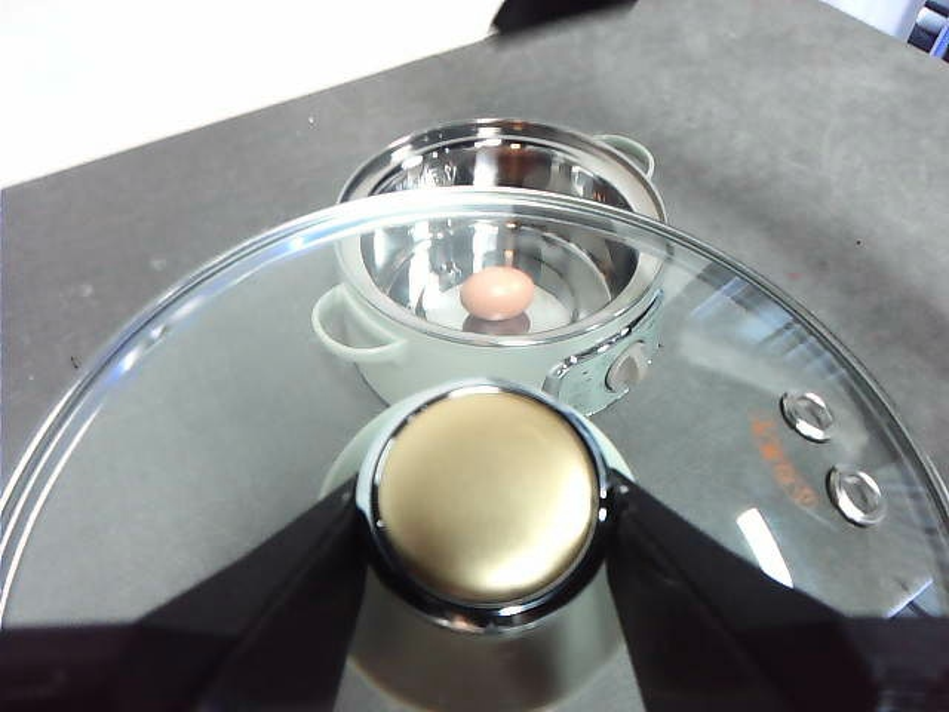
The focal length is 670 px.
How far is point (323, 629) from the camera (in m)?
0.100
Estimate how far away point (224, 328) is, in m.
0.588
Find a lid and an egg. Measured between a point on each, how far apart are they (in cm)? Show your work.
Lid: at (205, 429), depth ~ 52.6 cm
Egg: at (496, 292), depth ~ 50.8 cm
Gap in the image plane ~ 24.9 cm
Depth gap = 52.6 - 50.8 = 1.8 cm
Total distance = sqrt(gap in the image plane**2 + depth gap**2) = sqrt(24.9**2 + 1.8**2) = 25.0 cm
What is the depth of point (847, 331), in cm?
58.8
